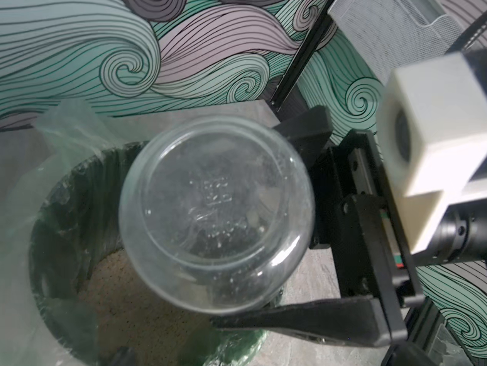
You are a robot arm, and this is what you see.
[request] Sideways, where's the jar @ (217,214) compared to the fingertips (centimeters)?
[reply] Left by 2.0 cm.
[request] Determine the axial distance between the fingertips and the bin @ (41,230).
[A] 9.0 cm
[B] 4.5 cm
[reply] [A]
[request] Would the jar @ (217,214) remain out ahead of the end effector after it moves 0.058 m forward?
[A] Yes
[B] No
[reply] [B]
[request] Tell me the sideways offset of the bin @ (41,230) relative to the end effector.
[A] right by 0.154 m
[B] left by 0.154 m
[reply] [B]
